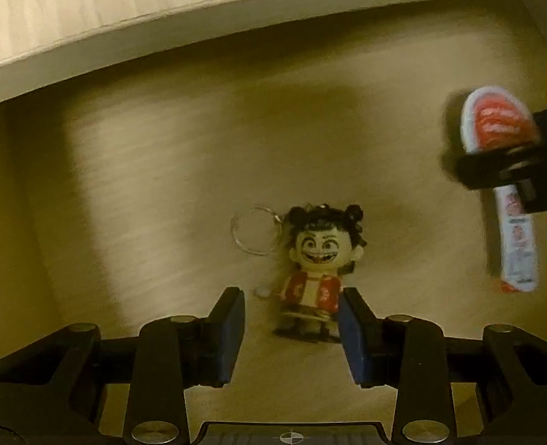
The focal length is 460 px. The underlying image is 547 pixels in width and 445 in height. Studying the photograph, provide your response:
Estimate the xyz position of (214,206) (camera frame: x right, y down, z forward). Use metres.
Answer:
(-0.028, -0.008, 0.214)

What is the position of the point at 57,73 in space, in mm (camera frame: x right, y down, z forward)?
(-55, -37, 103)

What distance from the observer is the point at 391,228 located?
0.748ft

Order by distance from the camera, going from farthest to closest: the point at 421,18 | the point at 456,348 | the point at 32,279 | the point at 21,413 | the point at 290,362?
the point at 421,18, the point at 290,362, the point at 32,279, the point at 456,348, the point at 21,413

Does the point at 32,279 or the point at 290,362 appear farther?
the point at 290,362

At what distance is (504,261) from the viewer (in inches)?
8.37

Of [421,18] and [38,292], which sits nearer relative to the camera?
[38,292]

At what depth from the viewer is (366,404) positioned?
0.693ft

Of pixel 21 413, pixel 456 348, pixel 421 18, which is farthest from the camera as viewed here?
pixel 421 18

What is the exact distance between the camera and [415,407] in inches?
2.66

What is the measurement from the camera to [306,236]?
21.2cm

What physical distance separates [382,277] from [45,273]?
0.526 ft

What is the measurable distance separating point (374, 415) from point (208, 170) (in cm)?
14.6

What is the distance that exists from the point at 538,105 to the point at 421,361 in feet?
0.852

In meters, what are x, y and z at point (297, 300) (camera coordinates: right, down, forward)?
(0.011, 0.035, 0.206)

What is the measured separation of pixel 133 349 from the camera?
9.2 cm

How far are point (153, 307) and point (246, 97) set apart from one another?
0.374ft

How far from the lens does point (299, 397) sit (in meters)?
0.205

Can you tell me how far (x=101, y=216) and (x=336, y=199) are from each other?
0.373 ft

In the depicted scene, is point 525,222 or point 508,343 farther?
point 525,222

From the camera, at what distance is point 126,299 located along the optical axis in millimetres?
198

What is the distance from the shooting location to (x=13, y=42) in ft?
0.298

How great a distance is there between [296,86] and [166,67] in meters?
0.070
